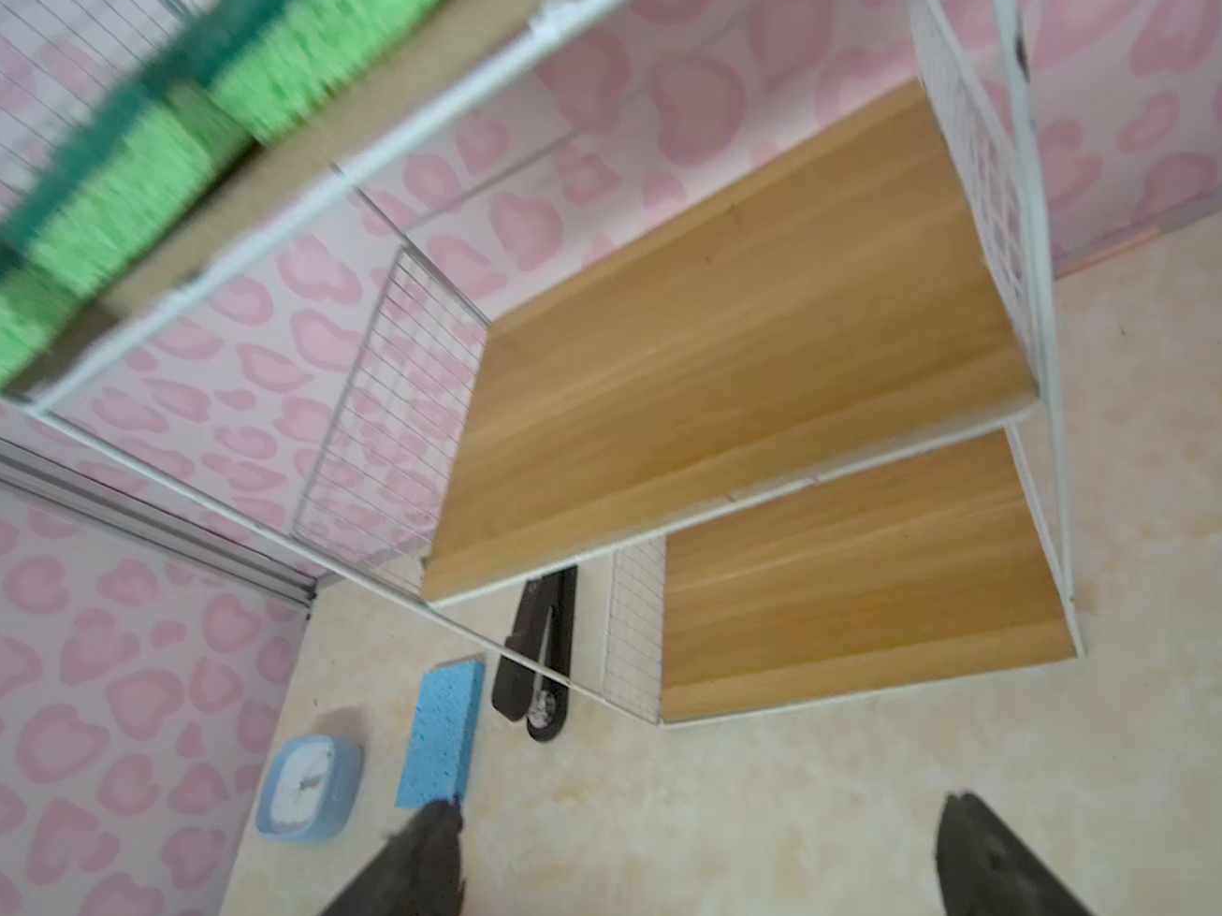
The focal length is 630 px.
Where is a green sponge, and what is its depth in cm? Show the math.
Pixel: (136, 165)
Endpoints: (73, 134), (170, 228)
Size in pixels = sqrt((170 - 73)^2 + (228 - 134)^2) = 135 px
True size ≈ 2.9 cm
Distance from the camera = focal length * true size / size in pixels = 630 * 2.9 / 135 = 13.5 cm
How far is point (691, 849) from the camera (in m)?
0.443
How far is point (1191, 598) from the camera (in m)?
0.365
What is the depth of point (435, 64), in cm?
12.3
